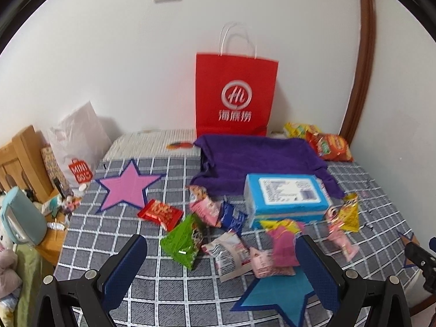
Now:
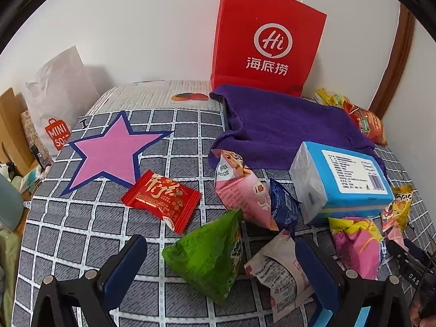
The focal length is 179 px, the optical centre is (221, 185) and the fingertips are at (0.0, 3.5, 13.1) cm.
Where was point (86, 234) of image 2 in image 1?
[114, 235]
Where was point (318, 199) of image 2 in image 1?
[252, 210]
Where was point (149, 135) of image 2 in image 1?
[152, 176]
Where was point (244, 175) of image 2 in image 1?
[203, 199]
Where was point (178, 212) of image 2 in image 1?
[169, 221]
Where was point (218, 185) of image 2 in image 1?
[190, 205]
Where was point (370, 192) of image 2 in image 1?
[297, 202]
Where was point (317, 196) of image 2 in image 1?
[252, 208]
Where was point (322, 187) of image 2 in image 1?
[253, 202]
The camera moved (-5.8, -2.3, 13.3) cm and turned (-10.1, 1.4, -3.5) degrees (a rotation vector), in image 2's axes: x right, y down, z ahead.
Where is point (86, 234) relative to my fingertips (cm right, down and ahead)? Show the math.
Same point in image 1: (114, 235)
Lens distortion: large, but it has little effect on this depth
With the camera's turn undone = (114, 235) rotated by (10.1, -1.4, 3.5) degrees = (109, 196)
Shift in y = 196 - 234 = -38 px
Pixels from centre = 196 - 185 = 11 px
Depth = (focal length · move down - pixels from centre · move ahead) / shift = (179 · (-2.3) - 11 · 13.3) / (-38) = (-411.7 - 146.3) / (-38) = -558 / (-38) = 14.7 cm
Right of the camera ≈ -14.6 cm
Down from the camera ≈ 5.3 cm
Offset = (right, down, depth) - fingertips = (-14.6, 5.3, 14.7) - (0.0, 3.5, 13.1) = (-14.6, 1.8, 1.6) cm
Would closing now pinch that exact spot? no
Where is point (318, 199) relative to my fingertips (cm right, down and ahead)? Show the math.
Same point in image 1: (252, 210)
Lens distortion: too large to triangulate
Depth ≈ 16.8 cm
Right of the camera ≈ 10.2 cm
Down from the camera ≈ 1.5 cm
Offset = (right, down, depth) - fingertips = (10.2, 1.5, 16.8) - (0.0, 3.5, 13.1) = (10.2, -2.0, 3.7) cm
Would closing now pinch that exact spot? no
